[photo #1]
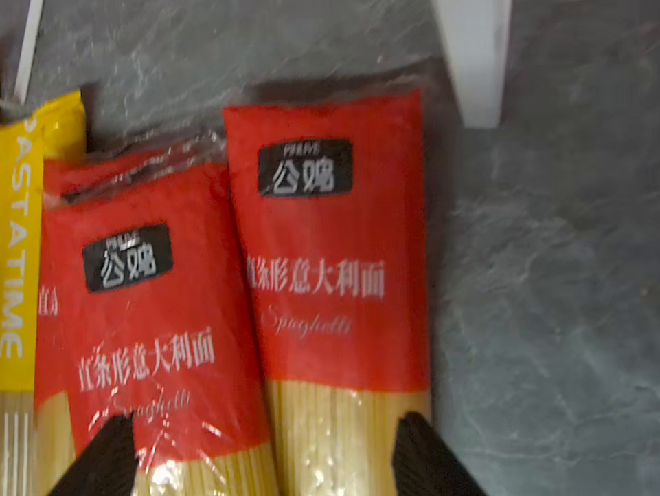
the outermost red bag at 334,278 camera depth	17.8 centimeters
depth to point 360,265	17.6 centimeters
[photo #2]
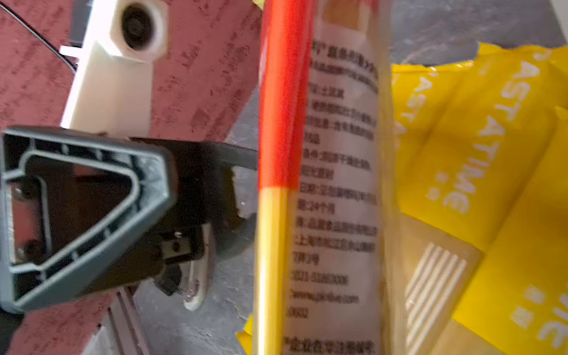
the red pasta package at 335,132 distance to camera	9.7 centimeters
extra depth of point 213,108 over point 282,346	61.6 centimeters
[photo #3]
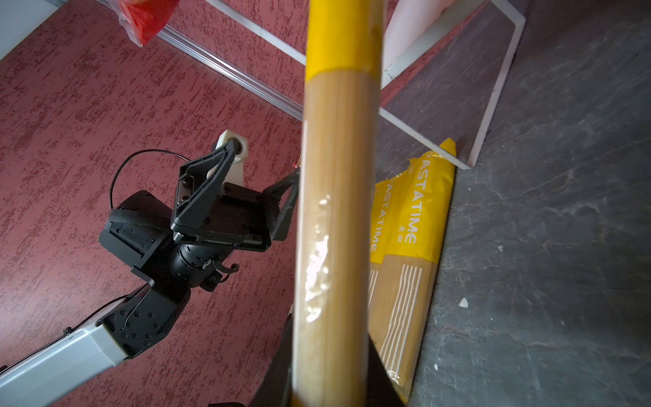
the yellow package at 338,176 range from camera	5.3 centimeters
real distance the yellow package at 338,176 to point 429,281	25.0 centimeters
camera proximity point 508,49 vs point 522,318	point 522,318
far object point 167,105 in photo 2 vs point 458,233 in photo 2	point 167,105 in photo 2
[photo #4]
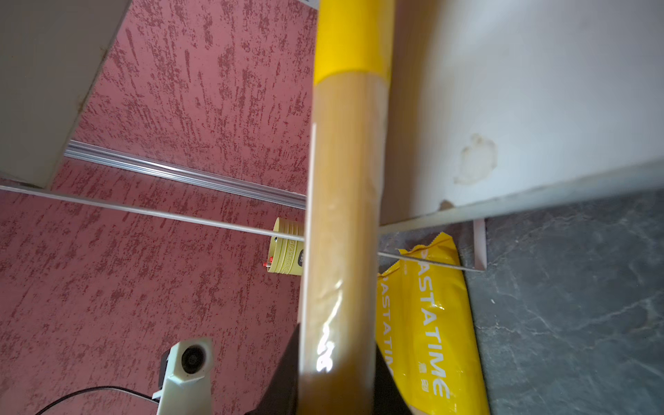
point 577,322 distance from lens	15.5 centimeters
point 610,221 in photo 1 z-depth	17.9 centimeters
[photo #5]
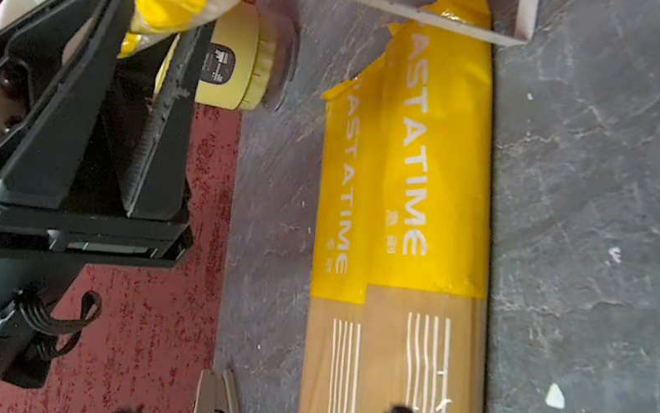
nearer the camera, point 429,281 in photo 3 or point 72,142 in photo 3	point 429,281 in photo 3
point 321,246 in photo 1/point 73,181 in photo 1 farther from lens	point 73,181 in photo 1
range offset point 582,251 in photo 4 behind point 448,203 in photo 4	9.1 centimeters
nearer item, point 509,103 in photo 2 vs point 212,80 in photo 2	point 509,103 in photo 2
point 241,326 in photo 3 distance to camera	65.0 centimeters
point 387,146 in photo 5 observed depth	32.6 centimeters
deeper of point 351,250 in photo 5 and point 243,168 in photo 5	point 243,168 in photo 5
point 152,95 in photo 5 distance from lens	20.1 centimeters
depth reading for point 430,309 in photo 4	23.4 centimeters
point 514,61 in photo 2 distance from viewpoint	29.0 centimeters
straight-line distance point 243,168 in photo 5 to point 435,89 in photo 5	43.1 centimeters
